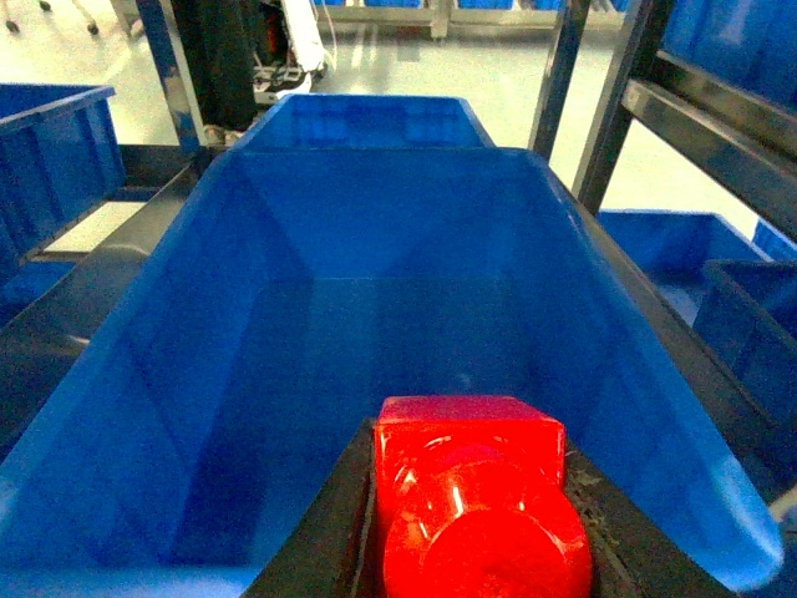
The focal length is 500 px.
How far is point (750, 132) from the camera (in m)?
0.59
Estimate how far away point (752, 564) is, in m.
0.19
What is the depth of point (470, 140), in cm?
76.8
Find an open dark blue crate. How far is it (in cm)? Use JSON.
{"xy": [363, 287], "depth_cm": 59.9}
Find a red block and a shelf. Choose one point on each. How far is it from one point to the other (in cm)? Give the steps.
Red block: pixel (480, 500), depth: about 6.6 cm
Shelf: pixel (563, 75), depth: about 85.5 cm
Gap across the image: about 50.5 cm
Depth gap = 85.5 - 6.6 = 78.9 cm
Straight-line distance = sqrt(gap across the image^2 + depth gap^2) = sqrt(50.5^2 + 78.9^2) = 93.7 cm
